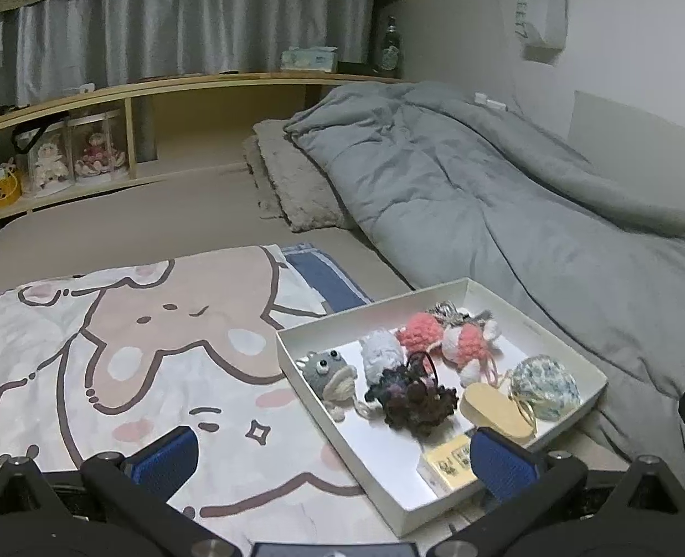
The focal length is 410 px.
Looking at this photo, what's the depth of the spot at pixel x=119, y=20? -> 105.1 centimeters
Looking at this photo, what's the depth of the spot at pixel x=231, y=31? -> 124.9 centimeters
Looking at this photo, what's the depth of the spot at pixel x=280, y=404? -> 44.5 centimeters
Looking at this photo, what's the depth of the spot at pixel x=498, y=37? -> 108.7 centimeters
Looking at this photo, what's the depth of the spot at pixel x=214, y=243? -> 83.2 centimeters
